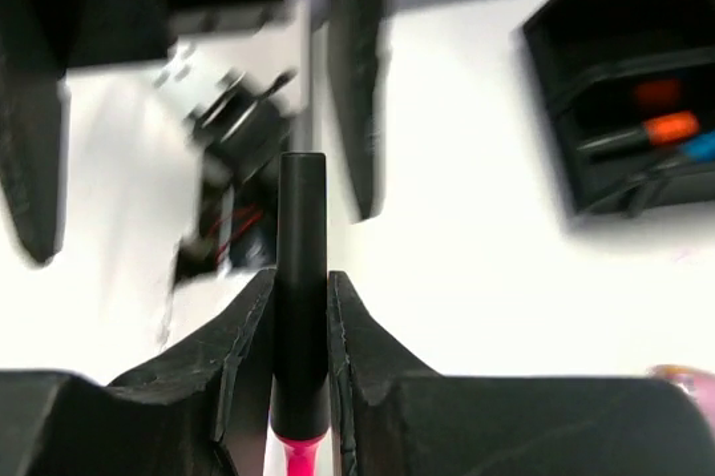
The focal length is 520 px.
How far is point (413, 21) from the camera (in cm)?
67.0
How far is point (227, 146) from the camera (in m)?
0.46
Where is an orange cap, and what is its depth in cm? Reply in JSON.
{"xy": [673, 126], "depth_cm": 50.3}
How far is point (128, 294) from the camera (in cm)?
56.4
